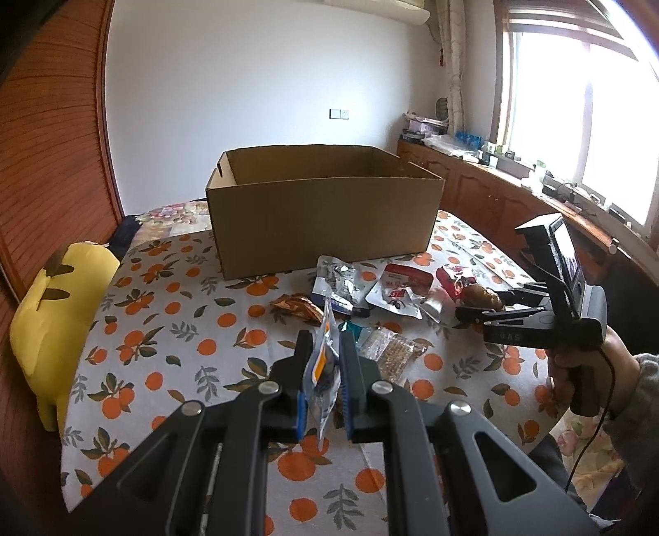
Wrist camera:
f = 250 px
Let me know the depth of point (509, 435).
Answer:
14.8 centimetres
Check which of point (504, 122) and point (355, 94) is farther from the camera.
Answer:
point (355, 94)
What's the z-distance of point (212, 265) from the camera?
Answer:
33.3 centimetres
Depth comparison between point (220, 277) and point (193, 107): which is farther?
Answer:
point (193, 107)
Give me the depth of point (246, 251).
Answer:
29.0 centimetres
